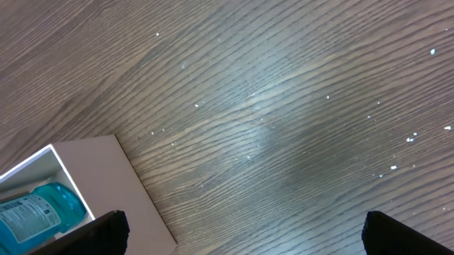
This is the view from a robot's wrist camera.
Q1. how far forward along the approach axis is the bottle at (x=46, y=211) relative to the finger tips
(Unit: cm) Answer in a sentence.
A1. Looking down the gripper's axis, the fingertips are behind the bottle at (x=46, y=211) by 18.4 centimetres.

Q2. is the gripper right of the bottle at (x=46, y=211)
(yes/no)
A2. Yes.

